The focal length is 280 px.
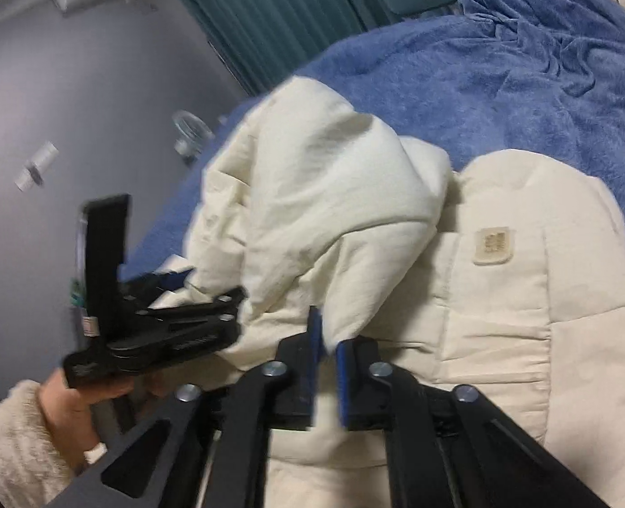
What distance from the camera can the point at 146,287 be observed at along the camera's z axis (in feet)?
0.676

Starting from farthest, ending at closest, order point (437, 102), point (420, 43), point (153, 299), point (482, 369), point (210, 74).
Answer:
point (210, 74) → point (420, 43) → point (437, 102) → point (153, 299) → point (482, 369)

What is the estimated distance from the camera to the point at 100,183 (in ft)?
4.327

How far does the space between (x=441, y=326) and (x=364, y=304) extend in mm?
50

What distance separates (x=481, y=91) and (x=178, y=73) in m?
2.332

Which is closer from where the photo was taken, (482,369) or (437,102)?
(482,369)

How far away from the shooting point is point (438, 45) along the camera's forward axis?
18.65 inches

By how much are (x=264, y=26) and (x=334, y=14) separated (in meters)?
0.594

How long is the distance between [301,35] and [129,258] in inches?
83.23

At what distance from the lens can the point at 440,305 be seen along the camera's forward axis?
14.0 cm

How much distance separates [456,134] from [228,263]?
0.324 metres

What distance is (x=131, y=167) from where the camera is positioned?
150.1cm

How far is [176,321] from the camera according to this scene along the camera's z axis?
15.3cm

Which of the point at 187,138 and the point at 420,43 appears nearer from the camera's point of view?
the point at 420,43

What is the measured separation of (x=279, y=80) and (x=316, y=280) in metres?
2.513

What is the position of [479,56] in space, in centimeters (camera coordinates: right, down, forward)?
(35.1, -42.2, 39.8)

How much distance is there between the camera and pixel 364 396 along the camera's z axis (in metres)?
0.075

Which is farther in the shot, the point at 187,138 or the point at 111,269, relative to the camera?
the point at 187,138

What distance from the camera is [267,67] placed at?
6.590 ft

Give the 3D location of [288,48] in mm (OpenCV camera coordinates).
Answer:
(-225, -1704, 1843)

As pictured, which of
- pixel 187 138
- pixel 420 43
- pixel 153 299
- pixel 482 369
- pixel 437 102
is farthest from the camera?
pixel 187 138

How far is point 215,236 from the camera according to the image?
0.726ft

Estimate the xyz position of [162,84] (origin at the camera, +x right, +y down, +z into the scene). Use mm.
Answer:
(-1188, -1293, 1623)
